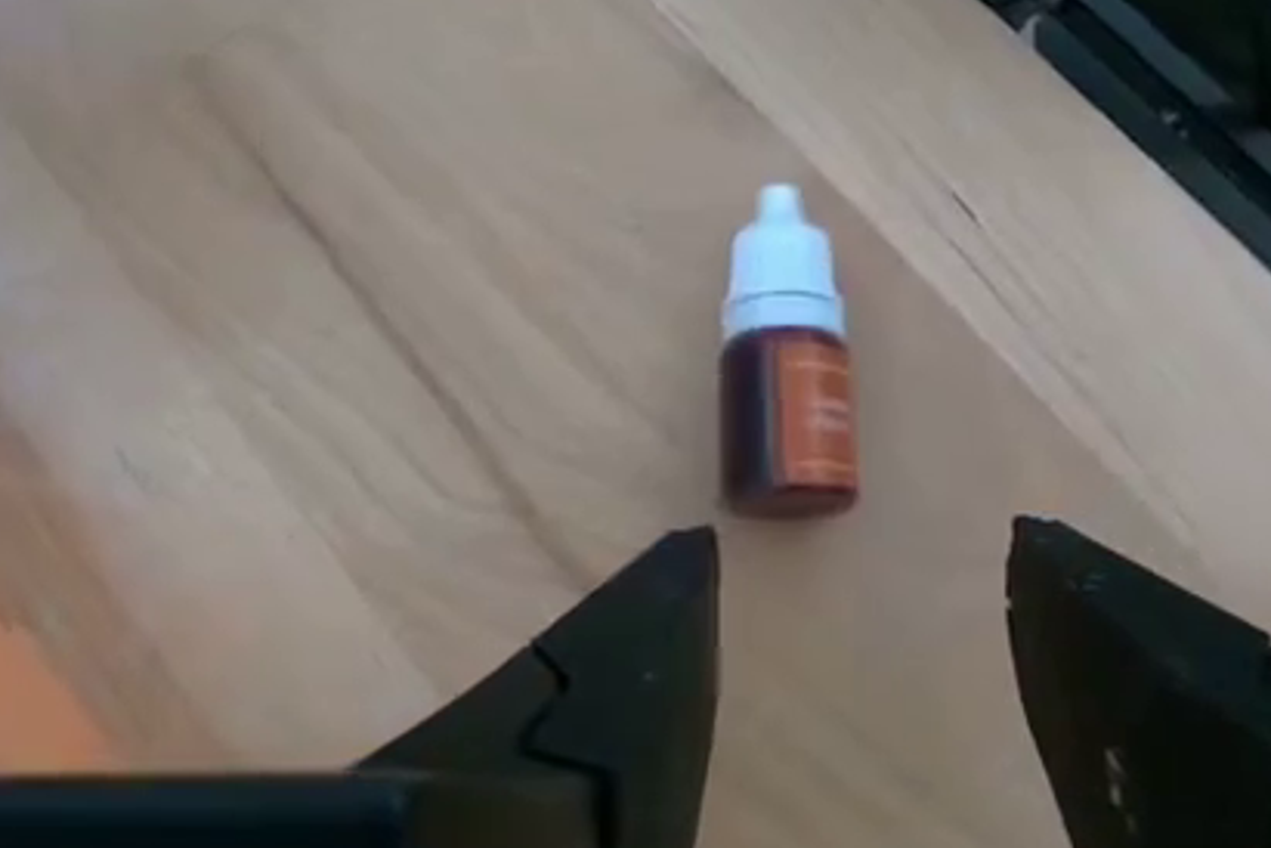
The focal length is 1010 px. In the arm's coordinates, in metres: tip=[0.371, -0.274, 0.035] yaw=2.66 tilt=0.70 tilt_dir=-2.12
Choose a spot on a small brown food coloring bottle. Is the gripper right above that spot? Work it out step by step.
Small brown food coloring bottle: at (787, 385)
Spot straight below the gripper: (823, 590)
Offset right in the image: about -0.005 m
Offset up in the image: about 0.025 m
Image right, in the arm's axes = (cos(yaw), sin(yaw)) = (cos(2.66), sin(2.66)) = (-0.886, 0.463)
Image up, in the arm's axes = (-sin(yaw), cos(yaw)) = (-0.463, -0.886)
Move = offset right * image right + offset up * image up = -0.005 * (-0.886, 0.463) + 0.025 * (-0.463, -0.886) = (-0.007, -0.024) m
Target = tip + move = (0.371, -0.274) + (-0.007, -0.024) = (0.364, -0.298) m
Length of the move = sqrt((-0.007)^2 + (-0.024)^2) = 0.025 m
Lined up (within 0.02 m)? 0.025 >= 0.02, so no
